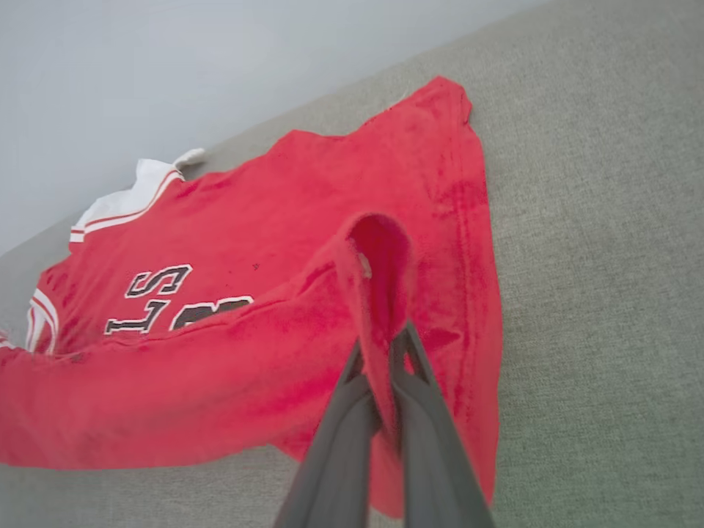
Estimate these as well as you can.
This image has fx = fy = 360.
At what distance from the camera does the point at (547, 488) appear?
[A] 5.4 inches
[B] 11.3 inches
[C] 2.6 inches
A
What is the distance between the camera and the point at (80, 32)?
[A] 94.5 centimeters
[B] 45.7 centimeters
B
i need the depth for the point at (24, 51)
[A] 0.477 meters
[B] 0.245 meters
A
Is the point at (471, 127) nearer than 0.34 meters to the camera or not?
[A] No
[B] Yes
B
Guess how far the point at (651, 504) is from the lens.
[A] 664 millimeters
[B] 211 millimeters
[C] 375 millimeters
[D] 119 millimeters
D
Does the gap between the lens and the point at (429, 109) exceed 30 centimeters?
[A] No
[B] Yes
A
